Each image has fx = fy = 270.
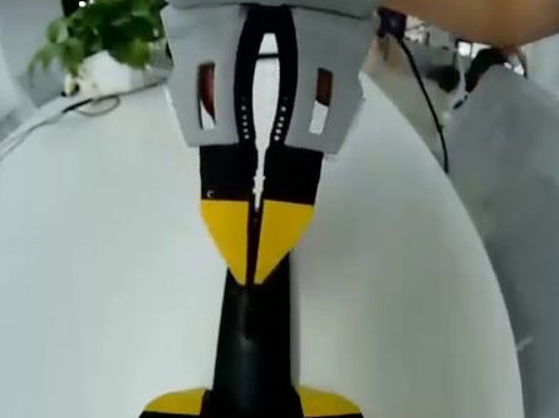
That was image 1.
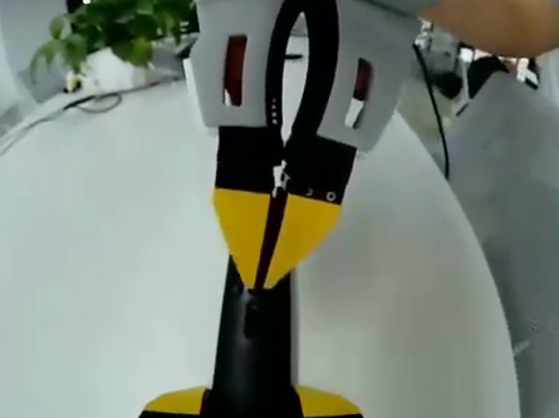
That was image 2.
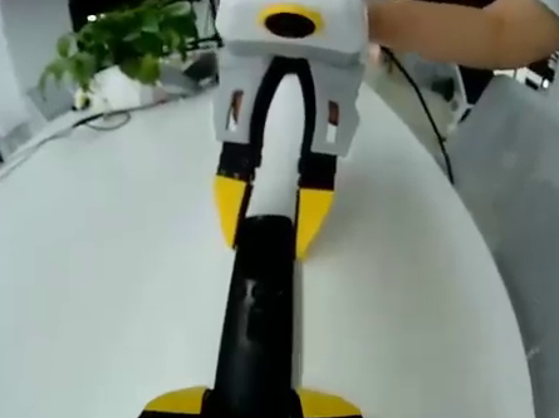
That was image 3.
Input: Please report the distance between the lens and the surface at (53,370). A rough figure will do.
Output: 11 cm
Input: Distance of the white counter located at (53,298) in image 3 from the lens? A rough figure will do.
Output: 16 cm
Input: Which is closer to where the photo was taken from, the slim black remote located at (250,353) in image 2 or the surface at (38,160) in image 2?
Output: The slim black remote located at (250,353) in image 2
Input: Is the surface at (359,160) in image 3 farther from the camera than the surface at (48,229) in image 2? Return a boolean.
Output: True
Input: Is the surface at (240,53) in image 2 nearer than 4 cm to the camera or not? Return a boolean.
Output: False
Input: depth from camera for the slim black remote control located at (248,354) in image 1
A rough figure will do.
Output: 12 cm
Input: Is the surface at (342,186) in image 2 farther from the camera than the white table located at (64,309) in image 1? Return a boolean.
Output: False
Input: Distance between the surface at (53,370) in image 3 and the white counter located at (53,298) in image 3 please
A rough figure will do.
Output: 7 cm
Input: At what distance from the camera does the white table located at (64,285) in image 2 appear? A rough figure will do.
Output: 15 cm
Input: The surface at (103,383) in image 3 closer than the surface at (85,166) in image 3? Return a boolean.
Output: True
